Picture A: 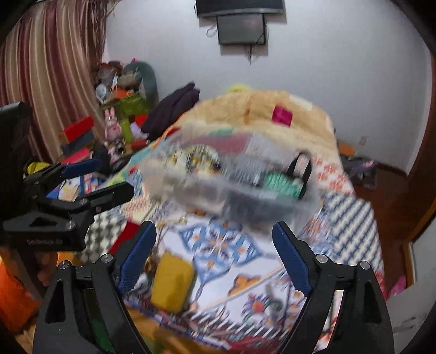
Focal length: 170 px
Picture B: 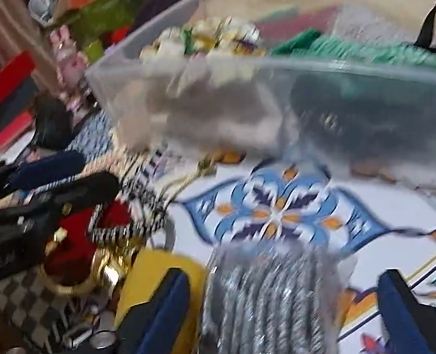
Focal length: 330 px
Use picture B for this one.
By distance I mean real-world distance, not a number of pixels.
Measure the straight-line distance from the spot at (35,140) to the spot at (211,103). 26.8 inches
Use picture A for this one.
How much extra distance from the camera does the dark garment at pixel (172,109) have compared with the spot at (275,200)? 24.8 inches
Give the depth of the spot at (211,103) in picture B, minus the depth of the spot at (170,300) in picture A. 2.1 inches
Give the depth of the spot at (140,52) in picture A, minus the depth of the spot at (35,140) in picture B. 24.9 inches
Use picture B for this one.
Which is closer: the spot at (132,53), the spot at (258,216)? the spot at (258,216)
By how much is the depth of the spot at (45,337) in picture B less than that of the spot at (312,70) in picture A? 32.4 inches
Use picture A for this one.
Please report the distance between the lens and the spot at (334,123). 46.4 inches
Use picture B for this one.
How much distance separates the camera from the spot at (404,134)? 5.6 inches
